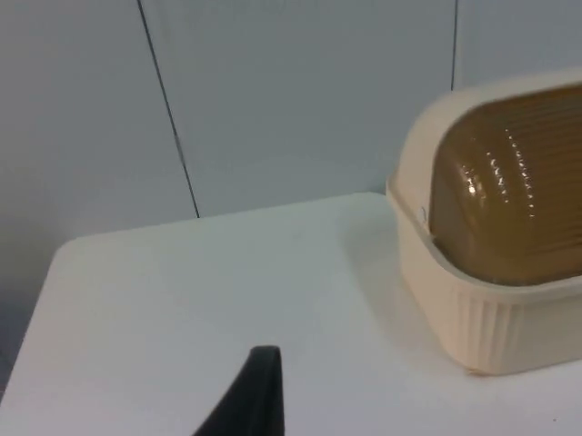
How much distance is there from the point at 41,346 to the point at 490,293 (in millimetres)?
512

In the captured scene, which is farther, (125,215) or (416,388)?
(125,215)

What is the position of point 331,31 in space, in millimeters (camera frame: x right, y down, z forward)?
(47, -254, 723)

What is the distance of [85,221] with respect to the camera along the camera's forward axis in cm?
84.6

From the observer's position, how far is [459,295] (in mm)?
510

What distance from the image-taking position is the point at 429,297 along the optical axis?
598 millimetres

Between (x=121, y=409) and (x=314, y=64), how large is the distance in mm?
484

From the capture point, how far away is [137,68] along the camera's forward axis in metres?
0.720

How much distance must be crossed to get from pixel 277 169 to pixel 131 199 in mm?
223

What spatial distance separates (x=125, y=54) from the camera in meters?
0.707

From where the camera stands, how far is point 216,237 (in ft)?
2.687

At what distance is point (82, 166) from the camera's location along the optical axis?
31.18 inches

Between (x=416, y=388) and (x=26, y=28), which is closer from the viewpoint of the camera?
(x=416, y=388)

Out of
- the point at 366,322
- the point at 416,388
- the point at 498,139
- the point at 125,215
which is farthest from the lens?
the point at 125,215

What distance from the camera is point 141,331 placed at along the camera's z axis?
0.670m

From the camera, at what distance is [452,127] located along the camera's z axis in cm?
50.7

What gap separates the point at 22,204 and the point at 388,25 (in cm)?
57.1

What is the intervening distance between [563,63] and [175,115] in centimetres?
54.4

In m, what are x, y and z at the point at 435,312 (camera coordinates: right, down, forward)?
(0.149, 0.089, 0.594)

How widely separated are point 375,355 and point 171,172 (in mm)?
405

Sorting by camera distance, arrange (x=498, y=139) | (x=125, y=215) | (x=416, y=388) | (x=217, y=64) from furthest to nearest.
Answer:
(x=125, y=215) → (x=217, y=64) → (x=416, y=388) → (x=498, y=139)

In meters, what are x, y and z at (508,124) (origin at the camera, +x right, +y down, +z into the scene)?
(0.187, -0.091, 0.491)

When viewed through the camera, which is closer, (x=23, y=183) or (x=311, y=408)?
(x=311, y=408)
